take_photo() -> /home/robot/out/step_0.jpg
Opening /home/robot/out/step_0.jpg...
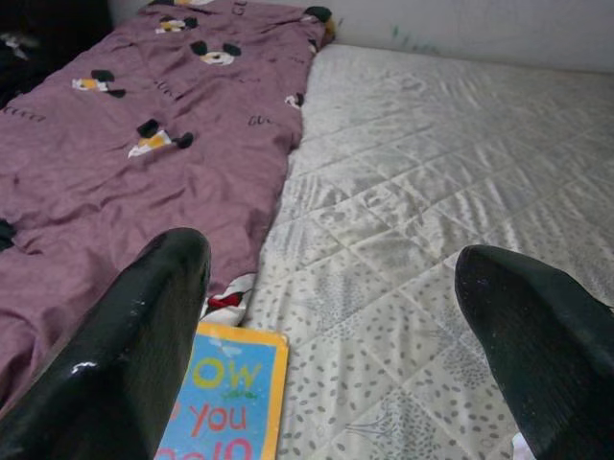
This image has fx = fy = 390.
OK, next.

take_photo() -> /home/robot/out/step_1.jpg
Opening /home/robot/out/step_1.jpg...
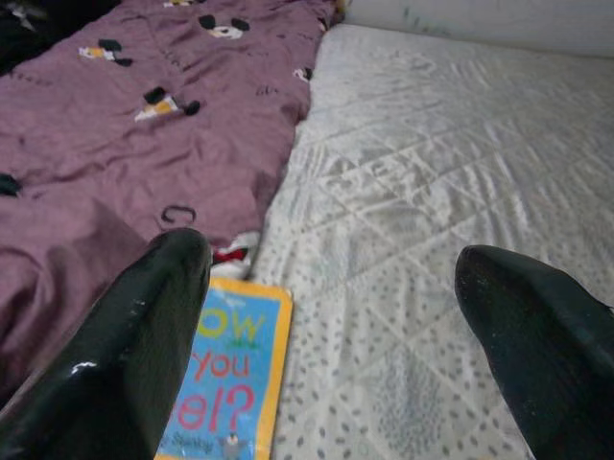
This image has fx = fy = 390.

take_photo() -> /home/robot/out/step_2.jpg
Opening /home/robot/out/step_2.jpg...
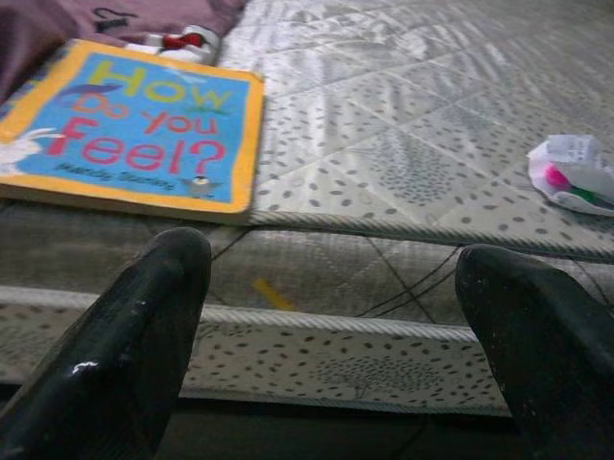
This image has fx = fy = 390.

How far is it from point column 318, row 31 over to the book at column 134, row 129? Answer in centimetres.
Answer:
37.1
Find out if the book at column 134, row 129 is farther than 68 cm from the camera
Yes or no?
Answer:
No
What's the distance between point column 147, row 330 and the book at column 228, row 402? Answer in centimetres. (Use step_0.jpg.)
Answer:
35.4
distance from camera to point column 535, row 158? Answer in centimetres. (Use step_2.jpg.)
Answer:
32.3
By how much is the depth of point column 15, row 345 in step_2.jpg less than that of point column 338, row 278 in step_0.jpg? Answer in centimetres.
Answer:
23.4
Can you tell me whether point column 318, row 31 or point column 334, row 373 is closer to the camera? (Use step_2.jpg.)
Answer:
point column 334, row 373
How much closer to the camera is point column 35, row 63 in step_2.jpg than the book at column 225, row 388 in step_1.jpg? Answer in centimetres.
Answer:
5.8
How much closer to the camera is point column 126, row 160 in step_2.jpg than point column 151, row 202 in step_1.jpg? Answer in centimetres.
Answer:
25.8
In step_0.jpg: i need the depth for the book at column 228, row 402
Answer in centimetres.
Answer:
38.0
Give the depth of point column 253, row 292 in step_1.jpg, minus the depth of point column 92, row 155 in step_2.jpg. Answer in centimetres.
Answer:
17.8
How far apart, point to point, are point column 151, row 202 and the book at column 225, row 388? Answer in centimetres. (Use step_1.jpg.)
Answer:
27.0
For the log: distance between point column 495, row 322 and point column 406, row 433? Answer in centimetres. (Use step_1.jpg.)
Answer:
31.4
